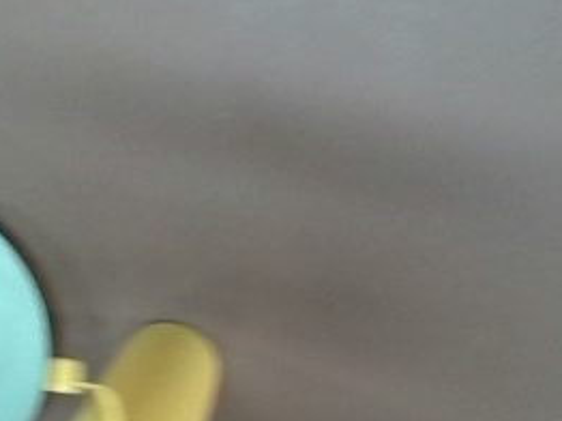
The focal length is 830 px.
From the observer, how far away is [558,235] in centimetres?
49.6

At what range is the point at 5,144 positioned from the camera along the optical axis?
498 millimetres

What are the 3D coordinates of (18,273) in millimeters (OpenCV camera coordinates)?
(-160, 39, 496)

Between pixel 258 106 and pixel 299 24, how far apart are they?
5.2 centimetres

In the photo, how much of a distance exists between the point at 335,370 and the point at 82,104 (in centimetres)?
22.5

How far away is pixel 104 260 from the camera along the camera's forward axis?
51.1 centimetres

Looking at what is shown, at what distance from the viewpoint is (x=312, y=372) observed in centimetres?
52.0

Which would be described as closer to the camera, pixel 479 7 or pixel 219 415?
pixel 479 7

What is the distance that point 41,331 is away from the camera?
1.657ft

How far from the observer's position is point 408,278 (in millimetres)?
505

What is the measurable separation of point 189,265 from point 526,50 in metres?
0.23

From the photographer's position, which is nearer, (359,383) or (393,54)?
(393,54)

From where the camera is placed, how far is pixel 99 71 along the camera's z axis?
487 millimetres

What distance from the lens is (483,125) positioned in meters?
0.48

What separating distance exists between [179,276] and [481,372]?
19.5 centimetres

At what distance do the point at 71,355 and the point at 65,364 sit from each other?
3.7 centimetres

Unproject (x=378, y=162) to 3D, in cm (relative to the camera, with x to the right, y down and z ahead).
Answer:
(5.7, -2.8, 49.1)

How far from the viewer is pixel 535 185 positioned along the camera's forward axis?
1.608ft

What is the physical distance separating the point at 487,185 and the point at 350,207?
3.17 inches

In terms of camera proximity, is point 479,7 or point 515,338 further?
point 515,338

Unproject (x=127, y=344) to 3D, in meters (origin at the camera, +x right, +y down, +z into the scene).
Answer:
(-0.094, 0.082, 0.501)
